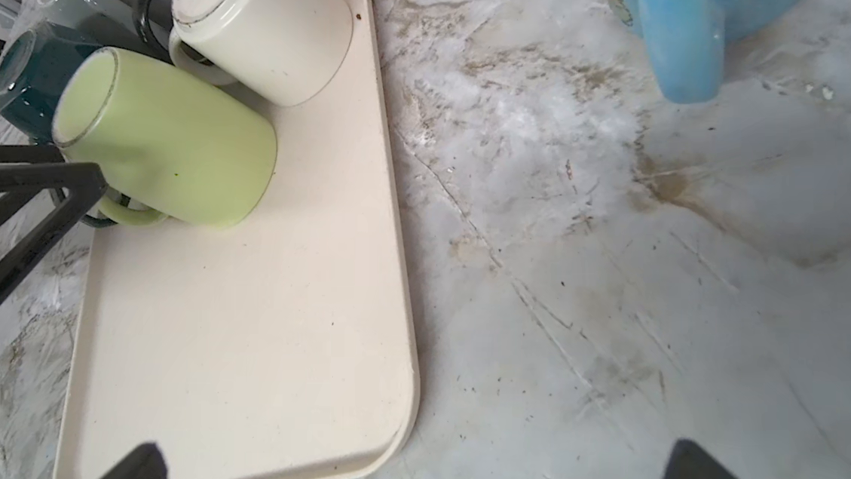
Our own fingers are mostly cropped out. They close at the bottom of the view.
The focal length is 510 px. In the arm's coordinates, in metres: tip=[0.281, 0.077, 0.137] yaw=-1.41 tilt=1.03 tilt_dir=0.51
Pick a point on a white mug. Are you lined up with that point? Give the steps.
White mug: at (258, 11)
Where the gripper would land, going straight down: (583, 467)
Offset right in the image ≈ -0.130 m
Offset up in the image ≈ 0.210 m
Image right, in the arm's axes = (cos(yaw), sin(yaw)) = (cos(-1.41), sin(-1.41)) = (0.160, -0.987)
Image up, in the arm's axes = (-sin(yaw), cos(yaw)) = (0.987, 0.160)
Move = offset right * image right + offset up * image up = -0.130 * (0.160, -0.987) + 0.210 * (0.987, 0.160) = (0.186, 0.162) m
New position = tip + move = (0.281, 0.077) + (0.186, 0.162) = (0.467, 0.239) m
Distance to move = sqrt(0.186^2 + 0.162^2) = 0.247 m
Lined up (within 0.02 m)? 0.247 >= 0.02, so no
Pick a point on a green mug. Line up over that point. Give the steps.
Green mug: at (179, 143)
Where the gripper would land, going straight down: (583, 467)
Offset right in the image ≈ -0.185 m
Offset up in the image ≈ 0.148 m
Image right, in the arm's axes = (cos(yaw), sin(yaw)) = (cos(-1.41), sin(-1.41)) = (0.160, -0.987)
Image up, in the arm's axes = (-sin(yaw), cos(yaw)) = (0.987, 0.160)
Move = offset right * image right + offset up * image up = -0.185 * (0.160, -0.987) + 0.148 * (0.987, 0.160) = (0.116, 0.206) m
New position = tip + move = (0.281, 0.077) + (0.116, 0.206) = (0.397, 0.283) m
Distance to move = sqrt(0.116^2 + 0.206^2) = 0.236 m
Lined up to begin with (within 0.02 m)? 0.236 >= 0.02, so no
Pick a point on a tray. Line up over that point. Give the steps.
Tray: at (243, 336)
Where the gripper would land, going straight down: (583, 467)
Offset right in the image ≈ -0.187 m
Offset up in the image ≈ 0.062 m
Image right, in the arm's axes = (cos(yaw), sin(yaw)) = (cos(-1.41), sin(-1.41)) = (0.160, -0.987)
Image up, in the arm's axes = (-sin(yaw), cos(yaw)) = (0.987, 0.160)
Move = offset right * image right + offset up * image up = -0.187 * (0.160, -0.987) + 0.062 * (0.987, 0.160) = (0.031, 0.194) m
New position = tip + move = (0.281, 0.077) + (0.031, 0.194) = (0.312, 0.271) m
Distance to move = sqrt(0.031^2 + 0.194^2) = 0.196 m
Lined up to begin with (within 0.02 m)? 0.196 >= 0.02, so no
